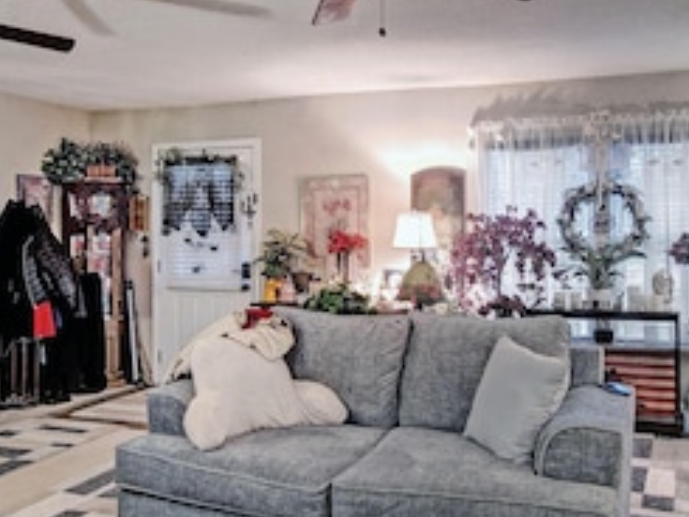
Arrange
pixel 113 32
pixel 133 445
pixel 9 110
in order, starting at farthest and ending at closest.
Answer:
pixel 9 110, pixel 113 32, pixel 133 445

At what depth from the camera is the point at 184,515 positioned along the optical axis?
3.10 metres

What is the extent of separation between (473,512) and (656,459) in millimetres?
2377

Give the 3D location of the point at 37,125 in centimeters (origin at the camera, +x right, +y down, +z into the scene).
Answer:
(-259, -114, 655)

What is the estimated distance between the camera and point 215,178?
22.6 feet

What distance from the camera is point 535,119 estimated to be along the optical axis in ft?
19.1

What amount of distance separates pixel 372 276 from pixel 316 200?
79 centimetres

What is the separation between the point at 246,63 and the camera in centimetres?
514

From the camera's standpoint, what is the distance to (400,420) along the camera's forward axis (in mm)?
3499

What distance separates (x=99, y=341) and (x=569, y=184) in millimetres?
3921

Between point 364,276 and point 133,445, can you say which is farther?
point 364,276

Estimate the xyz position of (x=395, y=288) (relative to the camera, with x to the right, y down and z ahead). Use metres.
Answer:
(0.39, 0.22, 6.24)

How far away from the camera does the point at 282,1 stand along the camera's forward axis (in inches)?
147

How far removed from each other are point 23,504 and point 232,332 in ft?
4.50

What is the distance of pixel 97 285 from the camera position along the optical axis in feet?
21.2

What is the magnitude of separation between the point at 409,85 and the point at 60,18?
286 cm

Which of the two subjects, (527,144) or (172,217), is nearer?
(527,144)

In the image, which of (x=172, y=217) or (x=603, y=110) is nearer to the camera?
(x=603, y=110)

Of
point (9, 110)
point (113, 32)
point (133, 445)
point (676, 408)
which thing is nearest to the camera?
point (133, 445)

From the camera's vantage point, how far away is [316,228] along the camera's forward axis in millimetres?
6563

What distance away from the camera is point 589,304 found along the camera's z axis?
5.51 metres

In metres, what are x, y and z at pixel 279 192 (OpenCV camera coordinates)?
(-0.56, -0.58, 6.68)

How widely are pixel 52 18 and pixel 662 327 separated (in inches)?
172
